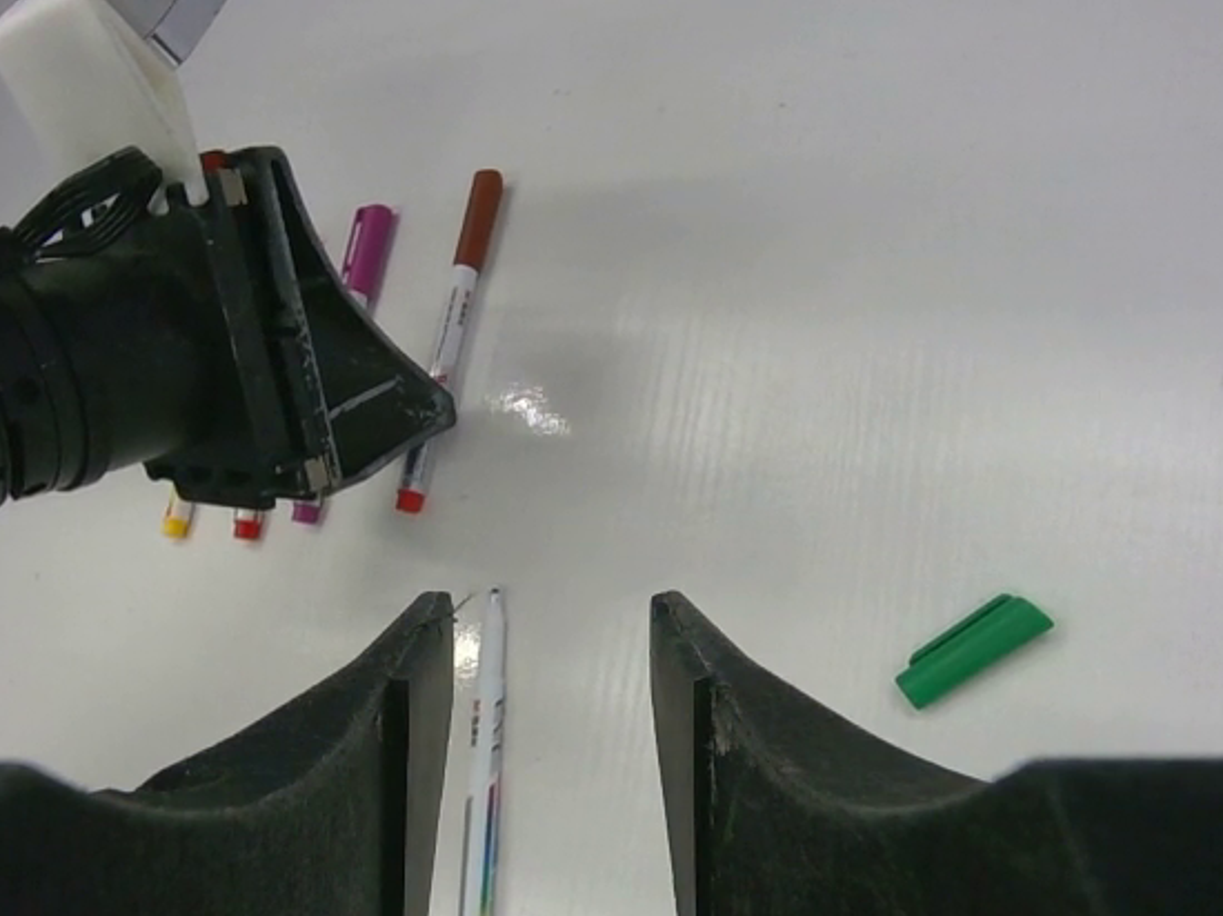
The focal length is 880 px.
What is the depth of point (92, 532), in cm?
41.9
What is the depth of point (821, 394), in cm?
27.5
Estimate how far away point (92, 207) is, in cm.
22.3
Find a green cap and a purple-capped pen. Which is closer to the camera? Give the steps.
Green cap: at (1003, 623), depth ≈ 23.0 cm
Purple-capped pen: at (368, 272), depth ≈ 37.0 cm
Depths: 23.0 < 37.0
Answer: green cap
